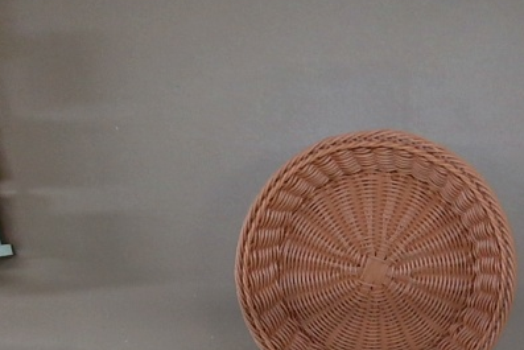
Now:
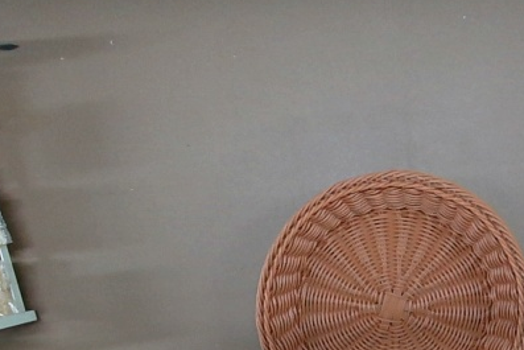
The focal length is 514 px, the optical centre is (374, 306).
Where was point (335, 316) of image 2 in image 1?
[316, 276]
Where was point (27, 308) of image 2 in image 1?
[2, 241]
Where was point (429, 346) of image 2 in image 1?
[408, 314]
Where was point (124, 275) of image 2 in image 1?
[105, 216]
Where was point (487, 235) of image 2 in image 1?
[476, 206]
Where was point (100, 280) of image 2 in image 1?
[80, 219]
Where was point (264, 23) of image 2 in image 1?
out of view
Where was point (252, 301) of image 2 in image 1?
[233, 253]
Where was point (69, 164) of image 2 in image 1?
[53, 95]
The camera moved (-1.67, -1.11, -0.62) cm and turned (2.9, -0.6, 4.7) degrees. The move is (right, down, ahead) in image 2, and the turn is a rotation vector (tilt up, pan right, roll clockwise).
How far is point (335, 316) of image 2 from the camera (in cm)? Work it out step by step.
Match in image 1: (316, 276)
Lens distortion: small
Without the rotation = (316, 276) rotated by (-2.9, 0.6, -4.7) degrees = (320, 307)
Parallax in x = 320 − 335 = -15 px
Pixels from centre = 320 − 374 = -54 px
Depth = (focal length × move right − pixels from centre × move ahead) / parallax = (514 × (-1.67) − (-54) × (-0.62)) / (-15) = (-858.38 − 33.48) / (-15) = -891.86 / (-15) = 59.5 cm
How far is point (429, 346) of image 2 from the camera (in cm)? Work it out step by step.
Match in image 1: (408, 314)
Lens distortion: small
Without the rotation = (408, 314) rotated by (-2.9, 0.6, -4.7) degrees = (415, 337)
Parallax in x = 415 − 429 = -14 px
Pixels from centre = 415 − 374 = 41 px
Depth = (focal length × move right − pixels from centre × move ahead) / parallax = (514 × (-1.67) − 41 × (-0.62)) / (-14) = (-858.38 − (-25.42)) / (-14) = -832.96 / (-14) = 59.5 cm
